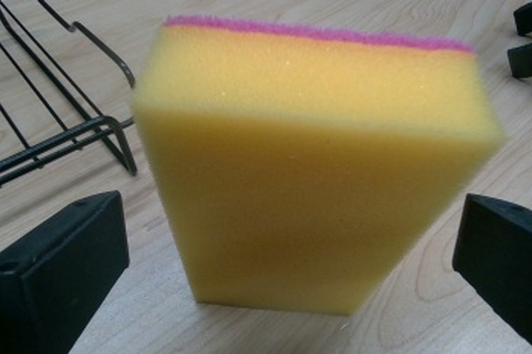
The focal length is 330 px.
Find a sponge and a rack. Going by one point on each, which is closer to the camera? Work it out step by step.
Sponge: pixel (310, 177), depth ≈ 7.0 cm
Rack: pixel (23, 131), depth ≈ 20.0 cm
Depths: 7.0 < 20.0
Closer to the camera: sponge
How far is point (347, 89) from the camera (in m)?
0.063
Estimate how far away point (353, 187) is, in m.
0.072
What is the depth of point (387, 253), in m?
0.094
